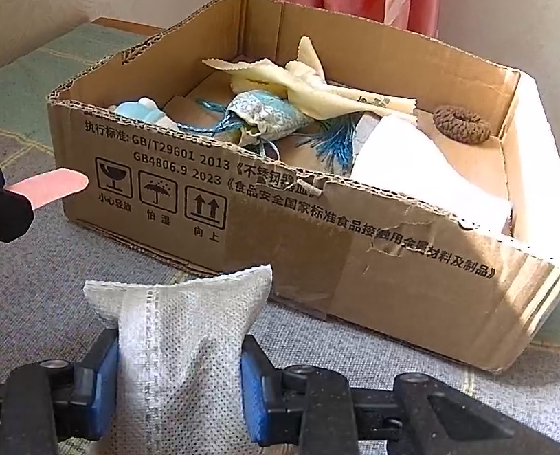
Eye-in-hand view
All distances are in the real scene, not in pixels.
Input: Say how far the point at (469, 331) is from the point at (261, 219).
Output: 10.7 centimeters
Input: Say how far the point at (95, 4) is from the point at (388, 77).
Output: 33.4 centimeters
Input: Say how far the point at (110, 143) is from the point at (456, 27).
Output: 108.7 centimeters
Input: Depth to the point at (456, 27), please.
Output: 108.6 centimeters
Input: Which object lies further away from the lens, the point at (110, 143) or the point at (225, 54)?
Output: the point at (225, 54)
